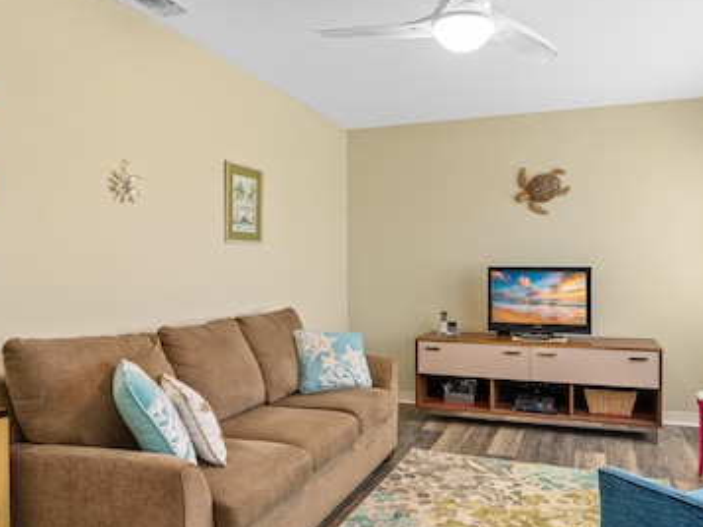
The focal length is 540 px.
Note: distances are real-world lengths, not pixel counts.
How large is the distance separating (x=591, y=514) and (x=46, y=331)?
9.16 ft

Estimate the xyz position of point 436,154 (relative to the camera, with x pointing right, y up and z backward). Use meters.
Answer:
(0.81, 1.03, -5.08)

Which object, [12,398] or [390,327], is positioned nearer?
[12,398]

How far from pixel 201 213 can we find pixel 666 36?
9.75 feet

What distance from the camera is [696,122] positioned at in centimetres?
420

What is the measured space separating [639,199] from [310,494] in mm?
3586

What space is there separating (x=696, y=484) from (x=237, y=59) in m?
3.87

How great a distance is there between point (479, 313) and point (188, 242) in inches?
108

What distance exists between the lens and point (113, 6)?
9.18 ft

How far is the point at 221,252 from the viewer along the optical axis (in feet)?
11.9

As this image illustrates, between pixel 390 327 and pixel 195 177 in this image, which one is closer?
pixel 195 177

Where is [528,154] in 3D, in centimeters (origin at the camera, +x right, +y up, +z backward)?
(159, 97, -473)

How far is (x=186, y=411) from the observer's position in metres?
2.19

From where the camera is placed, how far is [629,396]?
398 cm

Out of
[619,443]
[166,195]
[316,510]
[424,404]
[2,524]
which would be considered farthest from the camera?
[424,404]

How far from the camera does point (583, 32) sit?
9.97 ft

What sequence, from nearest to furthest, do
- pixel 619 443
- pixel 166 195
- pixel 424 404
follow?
1. pixel 166 195
2. pixel 619 443
3. pixel 424 404

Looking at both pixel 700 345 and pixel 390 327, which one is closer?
pixel 700 345

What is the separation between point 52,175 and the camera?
2519mm

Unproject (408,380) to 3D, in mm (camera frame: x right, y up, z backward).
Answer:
(567, -1133, -5207)

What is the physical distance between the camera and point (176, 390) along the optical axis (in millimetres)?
2259

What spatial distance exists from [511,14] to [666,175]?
7.73 feet

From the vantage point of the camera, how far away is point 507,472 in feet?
10.9
